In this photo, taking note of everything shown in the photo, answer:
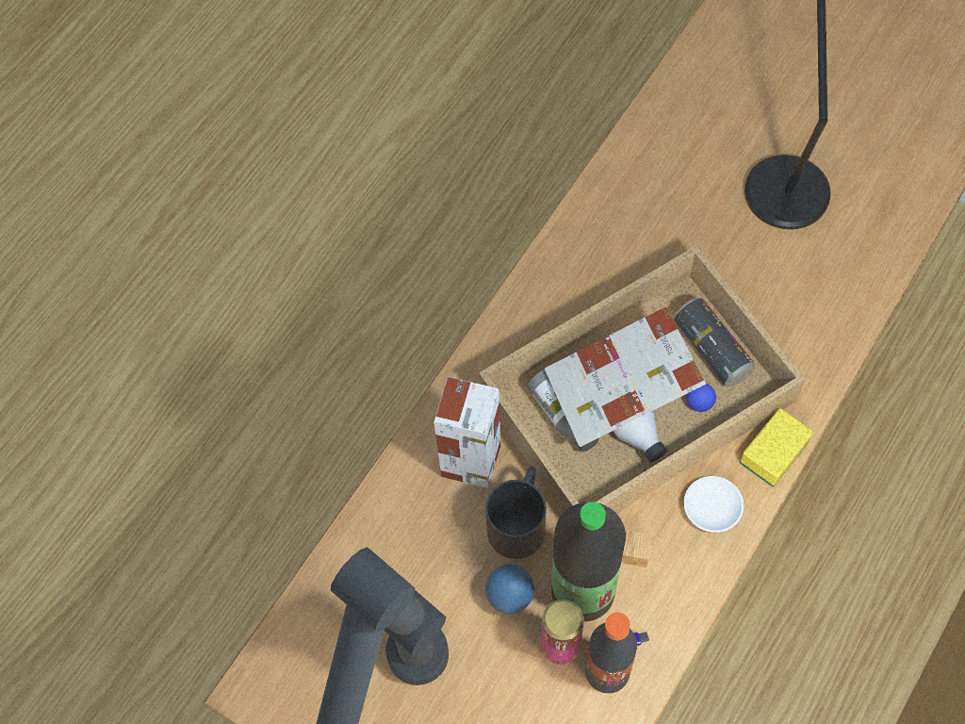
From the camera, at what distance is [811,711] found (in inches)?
104.40

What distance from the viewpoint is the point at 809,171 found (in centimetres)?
228.0

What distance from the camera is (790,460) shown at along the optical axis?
2.050m

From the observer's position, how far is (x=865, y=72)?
238.0 cm

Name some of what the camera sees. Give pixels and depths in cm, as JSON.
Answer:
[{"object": "ball", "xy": [701, 398], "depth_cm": 209.0}, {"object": "mug", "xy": [516, 517], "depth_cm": 206.1}]

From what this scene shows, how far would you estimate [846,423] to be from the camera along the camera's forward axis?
289.3 centimetres

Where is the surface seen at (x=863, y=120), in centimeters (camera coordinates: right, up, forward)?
(60.9, 38.6, 234.0)

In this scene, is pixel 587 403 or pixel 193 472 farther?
pixel 193 472

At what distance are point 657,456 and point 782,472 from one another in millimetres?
176

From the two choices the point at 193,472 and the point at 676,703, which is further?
the point at 193,472

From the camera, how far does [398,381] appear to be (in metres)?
2.957

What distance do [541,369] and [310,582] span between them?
45.7 cm

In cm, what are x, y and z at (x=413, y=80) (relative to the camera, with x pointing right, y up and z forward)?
(-15.5, 62.9, 327.8)

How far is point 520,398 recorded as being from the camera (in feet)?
7.025

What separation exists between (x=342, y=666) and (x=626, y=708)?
0.476m

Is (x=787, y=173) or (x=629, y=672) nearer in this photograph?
(x=629, y=672)

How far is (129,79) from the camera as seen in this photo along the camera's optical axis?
10.820 feet

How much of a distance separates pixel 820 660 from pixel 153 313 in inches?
58.92
